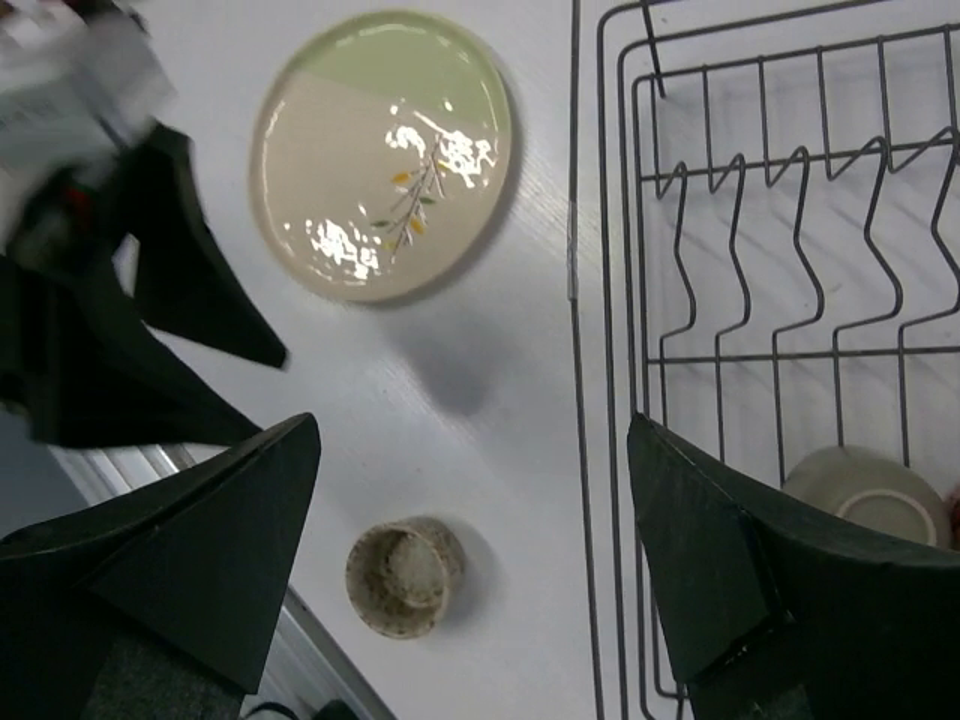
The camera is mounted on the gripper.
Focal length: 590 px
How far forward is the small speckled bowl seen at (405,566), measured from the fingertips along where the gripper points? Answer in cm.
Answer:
6.6
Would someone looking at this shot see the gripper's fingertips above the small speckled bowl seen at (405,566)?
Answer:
yes
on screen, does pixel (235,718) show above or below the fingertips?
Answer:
below
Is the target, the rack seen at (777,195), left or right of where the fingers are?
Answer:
right
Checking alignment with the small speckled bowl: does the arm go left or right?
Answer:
left
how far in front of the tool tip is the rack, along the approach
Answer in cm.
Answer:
21.5
